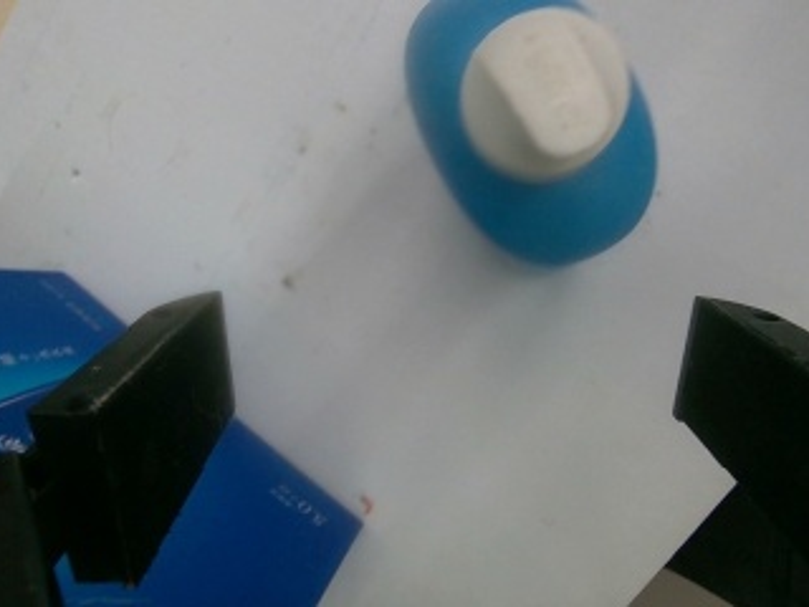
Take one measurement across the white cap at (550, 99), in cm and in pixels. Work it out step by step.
True size ≈ 3.1 cm
Edge pixels: (487, 36), (599, 148)
Apparent size = √((599 − 487)² + (148 − 36)²) = 158 px
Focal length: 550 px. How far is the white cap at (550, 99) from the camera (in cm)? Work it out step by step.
Distance = focal length × true size / apparent size = 550 × 3.1 / 158 = 10.8 cm
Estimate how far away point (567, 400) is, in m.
0.29
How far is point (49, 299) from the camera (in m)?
0.31
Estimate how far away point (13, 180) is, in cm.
34.9
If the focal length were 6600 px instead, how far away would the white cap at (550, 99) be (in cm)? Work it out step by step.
Distance = focal length × true size / apparent size = 6600 × 3.1 / 158 = 129.5 cm
